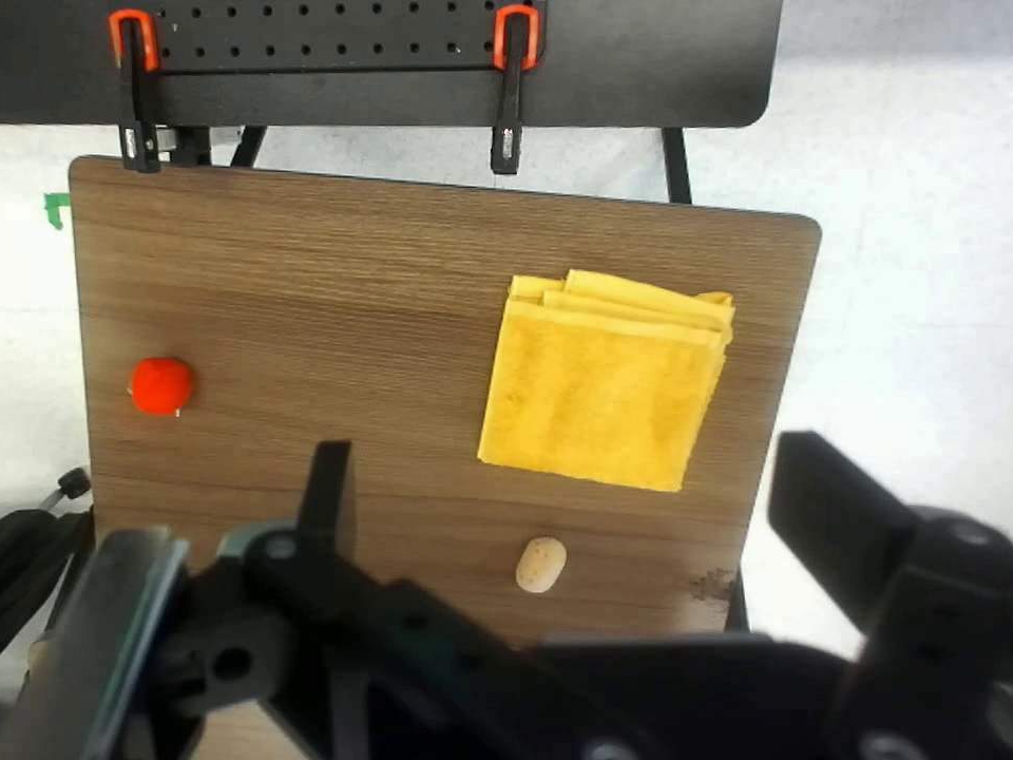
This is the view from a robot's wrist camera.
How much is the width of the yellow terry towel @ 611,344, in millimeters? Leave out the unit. 188
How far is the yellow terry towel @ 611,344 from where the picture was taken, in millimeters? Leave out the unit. 665
